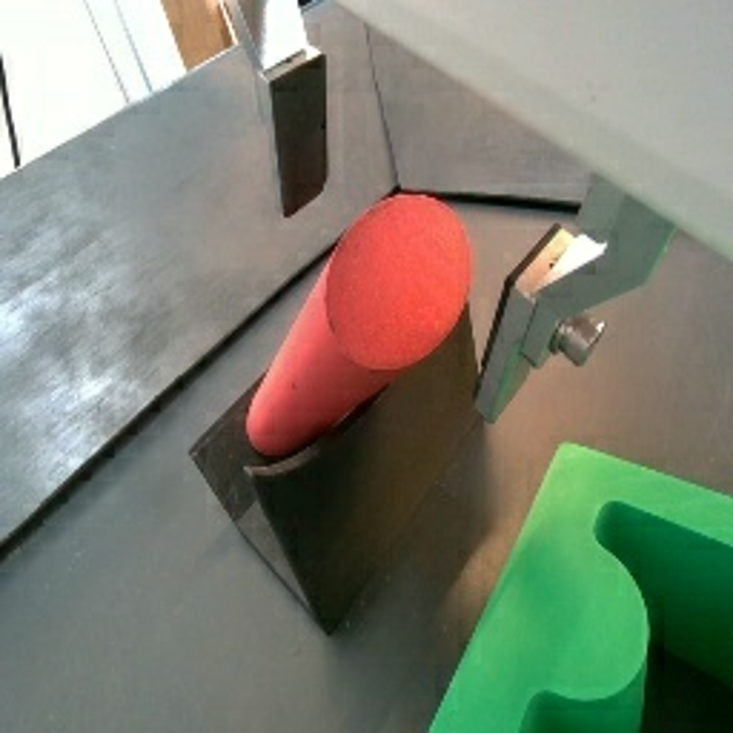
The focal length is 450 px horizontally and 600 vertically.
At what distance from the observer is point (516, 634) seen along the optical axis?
117 millimetres

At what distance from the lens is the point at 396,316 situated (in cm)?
12.5

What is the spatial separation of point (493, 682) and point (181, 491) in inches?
8.93

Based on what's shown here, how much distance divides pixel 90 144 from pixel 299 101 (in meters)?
0.342

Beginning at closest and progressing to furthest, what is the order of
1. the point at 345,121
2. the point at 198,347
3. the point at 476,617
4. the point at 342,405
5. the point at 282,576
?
1. the point at 342,405
2. the point at 476,617
3. the point at 282,576
4. the point at 198,347
5. the point at 345,121

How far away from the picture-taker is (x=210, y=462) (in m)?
0.243

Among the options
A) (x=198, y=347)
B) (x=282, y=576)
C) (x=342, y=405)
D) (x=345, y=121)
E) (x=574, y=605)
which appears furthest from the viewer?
(x=345, y=121)

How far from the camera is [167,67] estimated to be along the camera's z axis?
49.4cm

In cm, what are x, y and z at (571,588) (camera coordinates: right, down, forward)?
(5.8, 4.4, 12.0)

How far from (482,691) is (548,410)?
5.60 inches

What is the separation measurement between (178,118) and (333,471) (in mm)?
370

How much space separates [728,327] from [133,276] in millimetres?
407

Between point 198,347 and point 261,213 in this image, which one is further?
point 261,213

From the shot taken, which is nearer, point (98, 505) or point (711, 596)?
point (711, 596)

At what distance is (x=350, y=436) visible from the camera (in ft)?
0.579

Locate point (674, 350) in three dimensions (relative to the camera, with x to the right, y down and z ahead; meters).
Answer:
(0.161, -0.007, 0.227)

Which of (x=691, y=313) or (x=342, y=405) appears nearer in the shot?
(x=342, y=405)

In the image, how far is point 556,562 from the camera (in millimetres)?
125

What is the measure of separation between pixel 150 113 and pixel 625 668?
475mm

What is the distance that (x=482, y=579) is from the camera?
0.606ft

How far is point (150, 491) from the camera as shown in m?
0.294

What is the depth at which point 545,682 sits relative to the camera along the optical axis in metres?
0.108

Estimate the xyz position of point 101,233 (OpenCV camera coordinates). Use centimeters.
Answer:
(-21.7, -8.7, 37.7)
